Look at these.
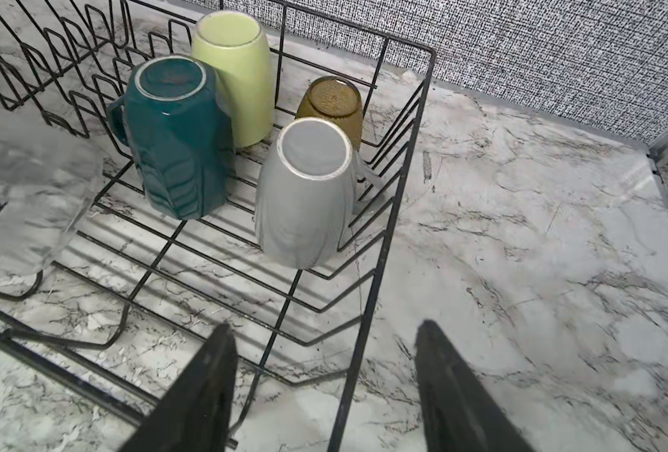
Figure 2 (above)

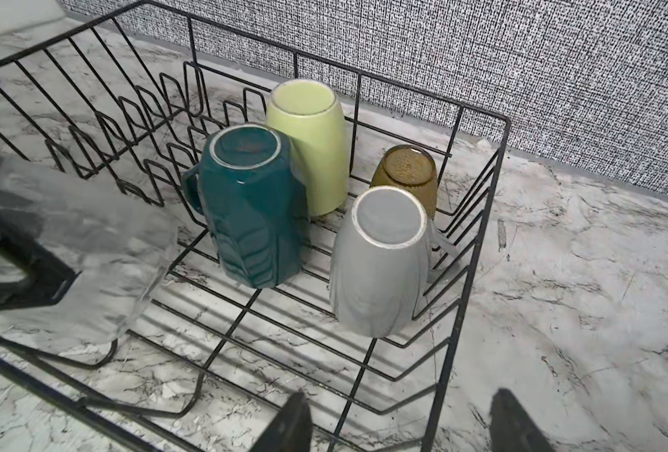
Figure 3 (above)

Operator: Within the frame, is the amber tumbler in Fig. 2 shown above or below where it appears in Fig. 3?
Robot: above
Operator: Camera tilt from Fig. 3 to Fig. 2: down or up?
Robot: down
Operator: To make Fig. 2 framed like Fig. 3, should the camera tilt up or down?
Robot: up
